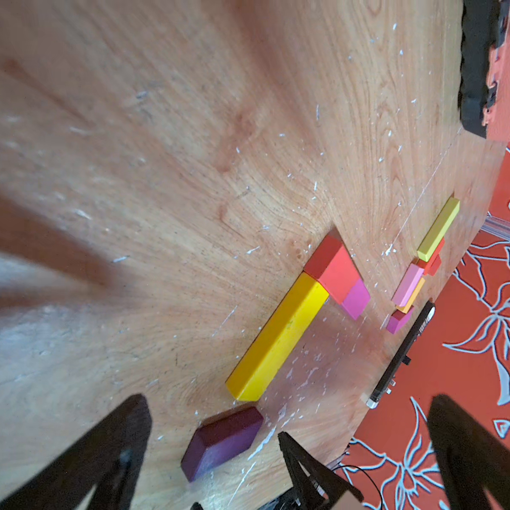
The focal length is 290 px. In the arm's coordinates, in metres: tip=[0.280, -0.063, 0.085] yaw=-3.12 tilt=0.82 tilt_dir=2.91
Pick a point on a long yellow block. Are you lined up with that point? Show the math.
Long yellow block: pixel (279, 335)
Where the gripper would land if lowered vertically: (182, 297)
Error right in the image ≈ 0.050 m
Error up in the image ≈ -0.064 m
Image right, in the arm's axes = (cos(yaw), sin(yaw)) = (cos(-3.12), sin(-3.12)) = (-1.000, -0.022)
Image up, in the arm's axes = (-sin(yaw), cos(yaw)) = (0.022, -1.000)
Move = error right · image right + error up · image up = 0.050 · (-1.000, -0.022) + (-0.064) · (0.022, -1.000) = (-0.051, 0.063) m
Goal = tip + move = (0.280, -0.063) + (-0.051, 0.063) = (0.229, 0.000) m
Distance to move = √((-0.051)² + 0.063²) = 0.081 m
Lined up (within 0.02 m)? 0.081 ≥ 0.02, so no
